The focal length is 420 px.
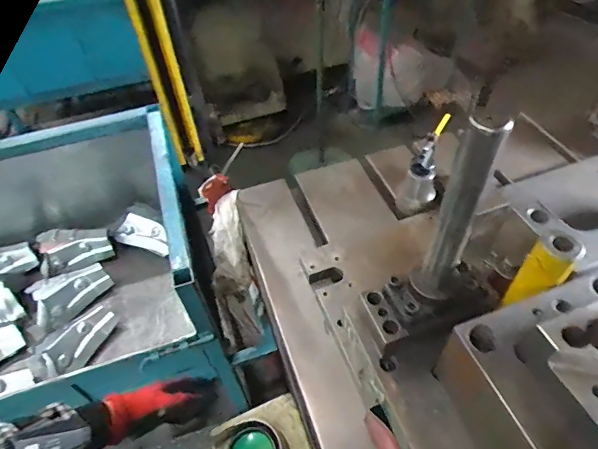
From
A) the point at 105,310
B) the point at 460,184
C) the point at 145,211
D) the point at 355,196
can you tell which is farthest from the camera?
the point at 145,211

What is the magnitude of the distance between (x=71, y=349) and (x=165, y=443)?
0.417 meters

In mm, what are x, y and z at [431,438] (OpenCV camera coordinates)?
(145, 233, 454)

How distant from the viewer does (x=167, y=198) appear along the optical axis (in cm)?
110.9

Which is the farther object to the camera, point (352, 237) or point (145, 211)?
point (145, 211)

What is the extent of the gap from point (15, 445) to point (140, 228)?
0.958m

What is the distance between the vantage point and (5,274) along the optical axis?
47.62 inches

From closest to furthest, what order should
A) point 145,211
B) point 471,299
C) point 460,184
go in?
point 460,184 < point 471,299 < point 145,211

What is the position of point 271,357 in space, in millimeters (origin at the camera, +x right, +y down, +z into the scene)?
(-76, 369, 1159)

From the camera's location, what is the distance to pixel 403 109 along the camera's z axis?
275.9cm

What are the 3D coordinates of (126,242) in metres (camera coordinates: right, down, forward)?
(-0.535, 0.057, 1.289)

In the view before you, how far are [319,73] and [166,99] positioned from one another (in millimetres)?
2051

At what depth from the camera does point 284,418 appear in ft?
1.941

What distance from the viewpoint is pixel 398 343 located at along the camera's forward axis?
0.481m

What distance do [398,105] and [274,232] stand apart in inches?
82.70

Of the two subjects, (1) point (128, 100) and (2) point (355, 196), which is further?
(1) point (128, 100)

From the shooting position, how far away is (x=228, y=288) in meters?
0.963

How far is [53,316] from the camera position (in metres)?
1.168

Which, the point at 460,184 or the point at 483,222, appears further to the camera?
the point at 483,222

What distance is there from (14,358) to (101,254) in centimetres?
34.8

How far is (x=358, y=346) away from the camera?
520 mm

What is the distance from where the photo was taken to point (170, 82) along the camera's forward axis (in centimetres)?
73.0

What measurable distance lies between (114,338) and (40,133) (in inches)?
22.82
